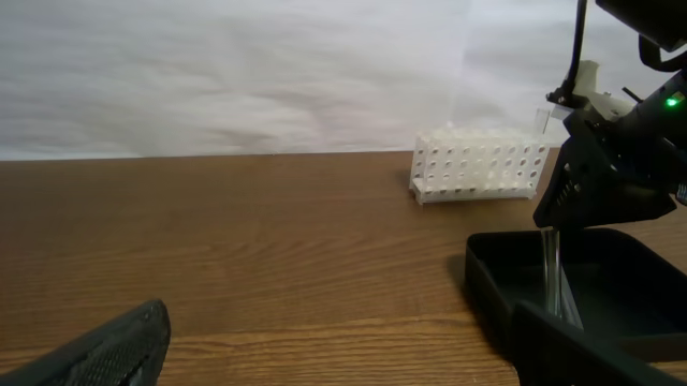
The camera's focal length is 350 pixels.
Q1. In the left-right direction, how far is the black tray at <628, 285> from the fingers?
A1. Right 11.2 inches.

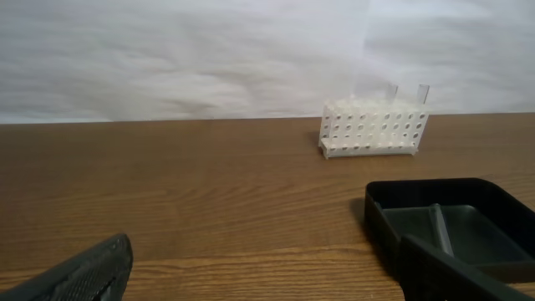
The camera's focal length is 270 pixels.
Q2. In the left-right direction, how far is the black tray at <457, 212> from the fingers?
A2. Right 10.0 inches.

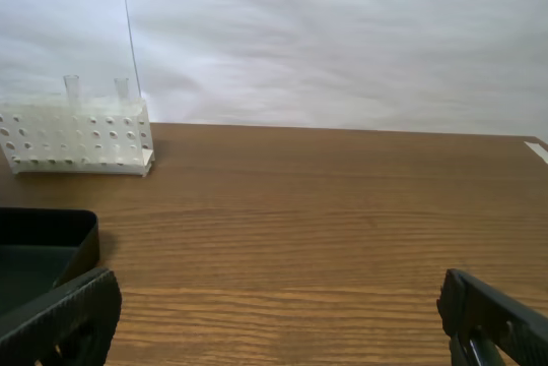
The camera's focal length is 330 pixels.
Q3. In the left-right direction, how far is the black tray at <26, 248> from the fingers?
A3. Left 10.1 inches.

